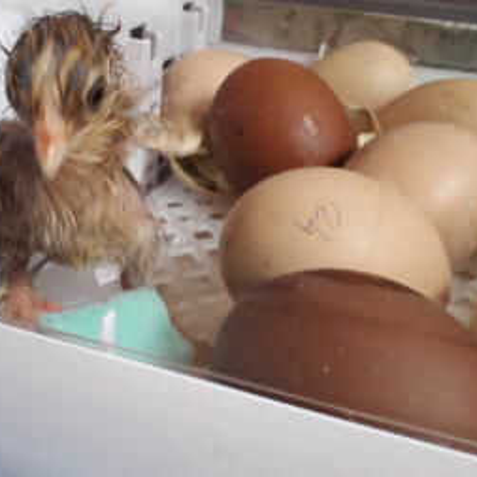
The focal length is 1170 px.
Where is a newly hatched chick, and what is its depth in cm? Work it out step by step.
Position in the image: (61, 163)
Edge pixels: (53, 310), (72, 12)
Apparent size = √((72 − 53)² + (310 − 12)²) = 299 px
Physical size ≈ 7.0 cm
Distance = focal length × physical size ÷ apparent size = 1170 × 7.0 ÷ 299 = 27.4 cm
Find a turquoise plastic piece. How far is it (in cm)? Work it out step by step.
Position in the image: (127, 327)
Edge pixels: (42, 315), (193, 347)
Apparent size = √((193 − 42)² + (347 − 315)²) = 154 px
Physical size ≈ 3.6 cm
Distance = focal length × physical size ÷ apparent size = 1170 × 3.6 ÷ 154 = 27.4 cm
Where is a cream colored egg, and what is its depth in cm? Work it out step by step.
Position in the image: (330, 232)
Edge pixels: (225, 223), (440, 240)
Apparent size = √((440 − 225)² + (240 − 223)²) = 216 px
Physical size ≈ 4.9 cm
Distance = focal length × physical size ÷ apparent size = 1170 × 4.9 ÷ 216 = 26.5 cm
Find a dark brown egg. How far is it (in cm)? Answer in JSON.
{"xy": [368, 357], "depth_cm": 23.2}
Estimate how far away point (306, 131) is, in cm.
31.2
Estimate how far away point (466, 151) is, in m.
0.299
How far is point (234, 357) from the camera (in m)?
0.243
